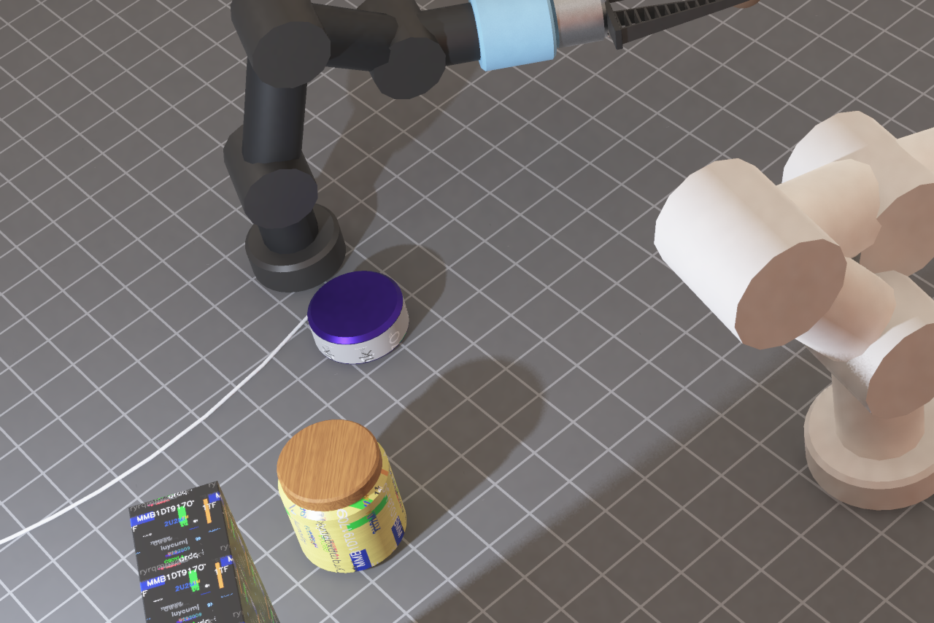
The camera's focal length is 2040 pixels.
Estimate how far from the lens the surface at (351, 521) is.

About 5.1 ft.

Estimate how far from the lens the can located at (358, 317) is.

About 5.8 ft.

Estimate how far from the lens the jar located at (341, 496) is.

About 5.1 ft.

